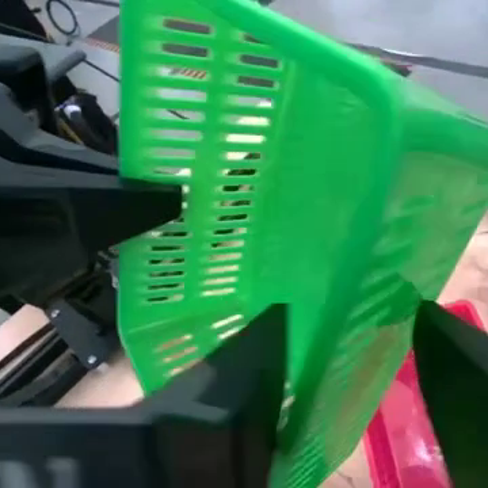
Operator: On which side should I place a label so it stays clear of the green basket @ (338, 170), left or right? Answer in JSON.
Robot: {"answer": "left"}
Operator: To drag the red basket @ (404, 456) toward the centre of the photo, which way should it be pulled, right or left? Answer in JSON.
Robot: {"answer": "left"}
